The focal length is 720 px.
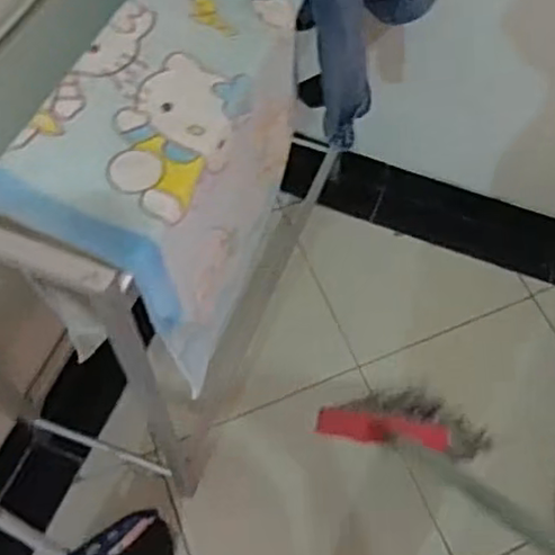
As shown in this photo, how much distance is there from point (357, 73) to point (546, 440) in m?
0.79

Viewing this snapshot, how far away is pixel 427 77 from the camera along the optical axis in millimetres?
1336

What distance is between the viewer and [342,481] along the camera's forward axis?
4.091ft

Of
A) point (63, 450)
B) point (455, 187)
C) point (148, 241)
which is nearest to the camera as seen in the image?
point (148, 241)

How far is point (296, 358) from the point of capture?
4.469 ft

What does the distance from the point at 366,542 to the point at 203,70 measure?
831 millimetres

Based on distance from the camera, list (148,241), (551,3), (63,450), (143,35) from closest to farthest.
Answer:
(148,241)
(143,35)
(551,3)
(63,450)

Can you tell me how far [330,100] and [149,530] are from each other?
2.391ft

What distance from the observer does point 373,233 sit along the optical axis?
1.50 m

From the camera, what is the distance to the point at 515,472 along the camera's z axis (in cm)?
130.8

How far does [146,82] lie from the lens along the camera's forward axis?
0.74m

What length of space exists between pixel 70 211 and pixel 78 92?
0.13m

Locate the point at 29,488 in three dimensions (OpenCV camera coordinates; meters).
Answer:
(-0.408, 0.347, 1.252)

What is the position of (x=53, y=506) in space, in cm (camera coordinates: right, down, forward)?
(-37.3, 38.0, 126.4)

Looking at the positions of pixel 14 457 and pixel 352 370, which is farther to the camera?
pixel 352 370

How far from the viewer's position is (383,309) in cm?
144.7

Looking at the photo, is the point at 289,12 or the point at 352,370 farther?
the point at 352,370

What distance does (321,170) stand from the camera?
145.9 centimetres

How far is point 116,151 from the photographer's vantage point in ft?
2.32

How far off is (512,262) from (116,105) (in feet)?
3.29

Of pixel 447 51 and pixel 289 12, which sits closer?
pixel 289 12

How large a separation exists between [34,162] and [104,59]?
0.468ft

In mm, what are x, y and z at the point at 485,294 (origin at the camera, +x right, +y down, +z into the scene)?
(432, 35, 1462)
